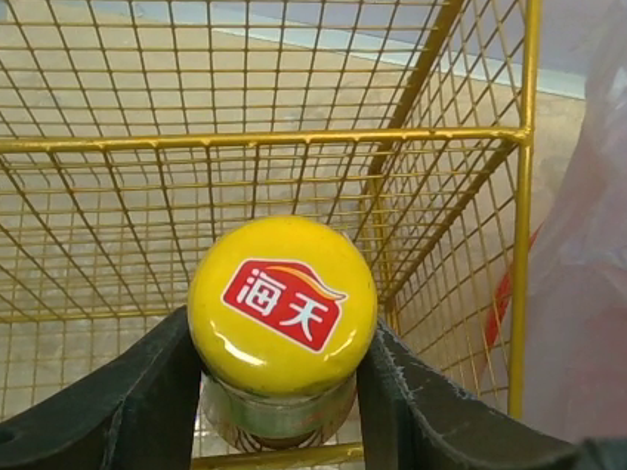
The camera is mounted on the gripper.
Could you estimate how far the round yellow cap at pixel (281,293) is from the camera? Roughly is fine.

4 inches

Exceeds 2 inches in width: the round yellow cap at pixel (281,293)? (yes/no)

no

